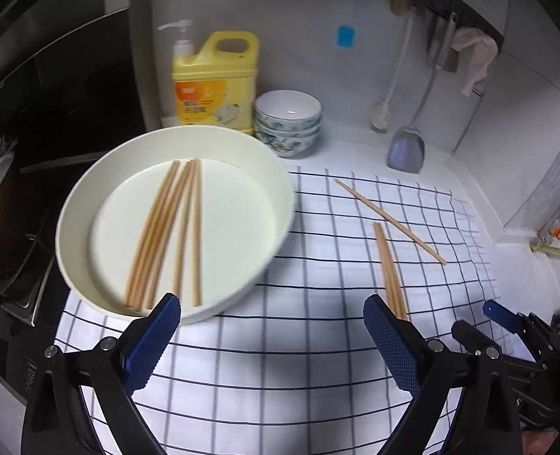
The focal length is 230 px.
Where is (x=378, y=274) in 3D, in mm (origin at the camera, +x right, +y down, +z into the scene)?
(133, 63, 289)

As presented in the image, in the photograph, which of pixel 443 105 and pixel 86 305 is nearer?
pixel 86 305

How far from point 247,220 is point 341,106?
331mm

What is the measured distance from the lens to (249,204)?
1.005 feet

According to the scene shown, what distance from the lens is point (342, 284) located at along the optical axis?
276 mm

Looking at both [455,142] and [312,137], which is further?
[455,142]

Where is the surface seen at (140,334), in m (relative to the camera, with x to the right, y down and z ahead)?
(-0.052, 0.040, 0.069)

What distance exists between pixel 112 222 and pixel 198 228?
0.132 metres

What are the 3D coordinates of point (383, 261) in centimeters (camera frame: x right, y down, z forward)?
(14.5, 4.7, 30.1)

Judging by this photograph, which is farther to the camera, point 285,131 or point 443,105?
point 443,105

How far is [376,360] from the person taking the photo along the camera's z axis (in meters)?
0.219

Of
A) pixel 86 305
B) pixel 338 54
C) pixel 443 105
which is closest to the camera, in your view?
pixel 86 305

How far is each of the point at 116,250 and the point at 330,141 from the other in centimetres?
45.5

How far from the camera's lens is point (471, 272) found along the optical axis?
304mm

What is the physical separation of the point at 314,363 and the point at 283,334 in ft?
0.151

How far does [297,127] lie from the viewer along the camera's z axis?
34.7cm

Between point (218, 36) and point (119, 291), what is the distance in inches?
14.86

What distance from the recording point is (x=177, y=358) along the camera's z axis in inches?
7.70

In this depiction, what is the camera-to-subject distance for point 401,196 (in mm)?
383

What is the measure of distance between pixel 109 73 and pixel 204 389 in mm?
487

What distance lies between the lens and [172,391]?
172 millimetres

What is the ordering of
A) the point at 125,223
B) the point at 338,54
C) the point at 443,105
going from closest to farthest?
1. the point at 125,223
2. the point at 338,54
3. the point at 443,105

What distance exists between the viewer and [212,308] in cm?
16.9
